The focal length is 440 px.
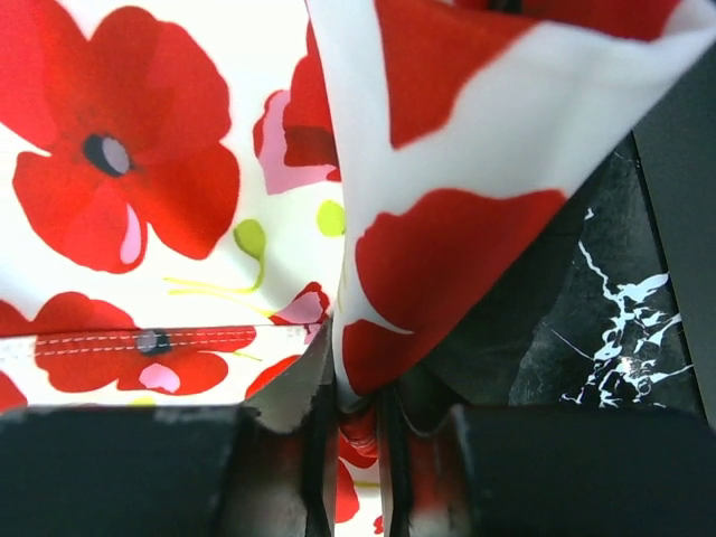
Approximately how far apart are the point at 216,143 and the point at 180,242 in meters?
0.04

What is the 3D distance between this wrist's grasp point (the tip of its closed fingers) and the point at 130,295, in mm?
88

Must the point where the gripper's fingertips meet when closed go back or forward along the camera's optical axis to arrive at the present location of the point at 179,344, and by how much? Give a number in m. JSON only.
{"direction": "forward", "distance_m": 0.021}

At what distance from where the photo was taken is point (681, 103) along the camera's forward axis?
148 millimetres

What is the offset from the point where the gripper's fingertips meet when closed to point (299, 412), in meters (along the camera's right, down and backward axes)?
(-0.009, 0.004, 0.075)

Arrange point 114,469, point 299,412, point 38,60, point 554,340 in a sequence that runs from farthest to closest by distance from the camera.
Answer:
point 554,340 > point 38,60 > point 299,412 > point 114,469

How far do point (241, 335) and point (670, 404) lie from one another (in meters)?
0.20

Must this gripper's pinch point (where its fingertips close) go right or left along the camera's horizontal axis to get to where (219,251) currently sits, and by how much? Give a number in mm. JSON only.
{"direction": "left", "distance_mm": 50}

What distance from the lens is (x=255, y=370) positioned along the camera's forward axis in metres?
0.17

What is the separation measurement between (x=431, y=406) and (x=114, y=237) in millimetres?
133

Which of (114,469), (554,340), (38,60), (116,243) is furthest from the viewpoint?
(554,340)

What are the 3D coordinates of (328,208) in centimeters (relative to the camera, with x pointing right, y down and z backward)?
(-1.2, -2.2, -15.2)

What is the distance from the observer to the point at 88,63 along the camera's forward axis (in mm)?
133

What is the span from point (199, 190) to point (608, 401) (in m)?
0.21

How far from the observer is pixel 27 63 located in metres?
0.13

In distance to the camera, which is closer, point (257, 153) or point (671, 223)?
point (257, 153)

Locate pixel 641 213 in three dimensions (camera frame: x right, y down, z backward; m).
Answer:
(0.109, -0.024, -0.170)

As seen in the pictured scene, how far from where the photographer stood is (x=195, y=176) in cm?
14.8

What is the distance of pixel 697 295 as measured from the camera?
0.579 feet

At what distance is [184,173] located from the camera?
14.7cm

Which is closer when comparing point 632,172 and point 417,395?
point 417,395

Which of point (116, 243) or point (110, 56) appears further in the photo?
point (116, 243)

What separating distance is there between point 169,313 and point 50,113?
0.08 metres

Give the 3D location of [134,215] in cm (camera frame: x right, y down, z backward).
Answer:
(-8.0, -2.0, -15.3)

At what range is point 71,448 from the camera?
0.03 meters

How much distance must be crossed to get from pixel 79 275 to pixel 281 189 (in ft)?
0.27

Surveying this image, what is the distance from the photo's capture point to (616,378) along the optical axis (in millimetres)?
210
